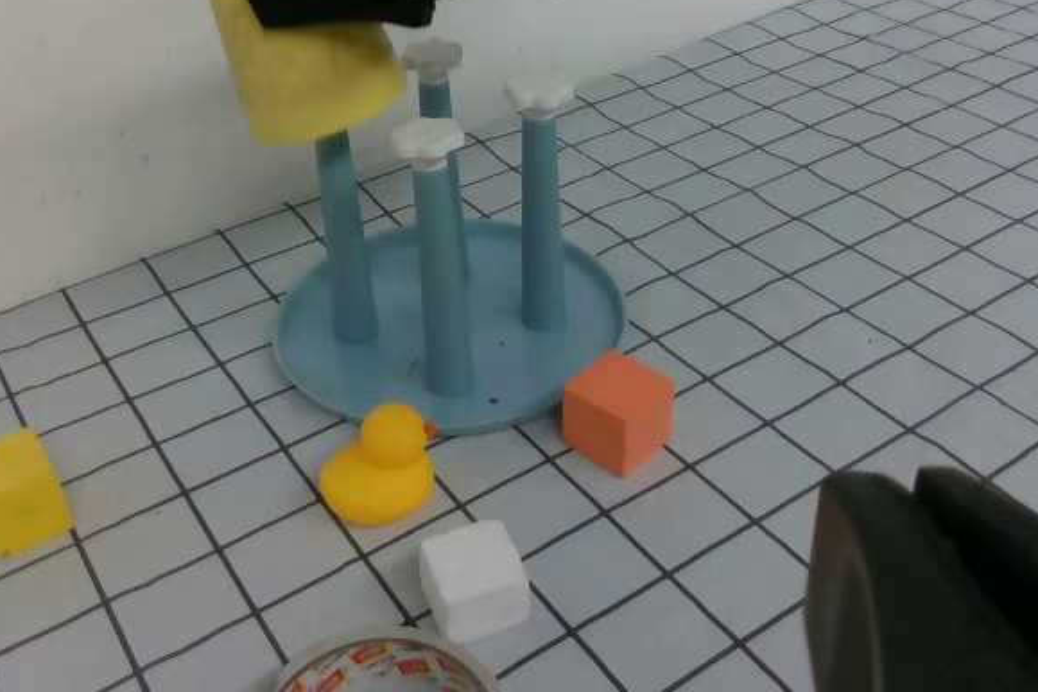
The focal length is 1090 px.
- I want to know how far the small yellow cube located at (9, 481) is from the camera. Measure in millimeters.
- 457 millimeters
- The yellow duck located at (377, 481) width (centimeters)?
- 5.4 centimeters
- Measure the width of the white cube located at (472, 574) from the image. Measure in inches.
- 1.5 inches
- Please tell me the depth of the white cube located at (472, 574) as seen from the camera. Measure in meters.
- 0.410 meters
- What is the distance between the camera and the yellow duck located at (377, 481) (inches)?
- 18.3 inches
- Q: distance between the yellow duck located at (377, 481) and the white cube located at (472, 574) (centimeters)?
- 7.2 centimeters
